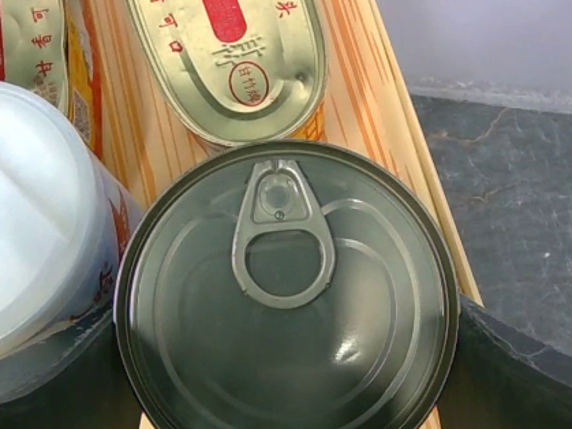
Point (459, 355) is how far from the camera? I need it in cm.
11.4 centimetres.
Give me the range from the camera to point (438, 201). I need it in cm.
22.5 centimetres.
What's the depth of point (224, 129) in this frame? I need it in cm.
20.3 centimetres.
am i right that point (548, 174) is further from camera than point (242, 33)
Yes.
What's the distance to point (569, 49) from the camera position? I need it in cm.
50.1 centimetres.
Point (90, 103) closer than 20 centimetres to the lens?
No.
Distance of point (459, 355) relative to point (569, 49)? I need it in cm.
48.8 centimetres.
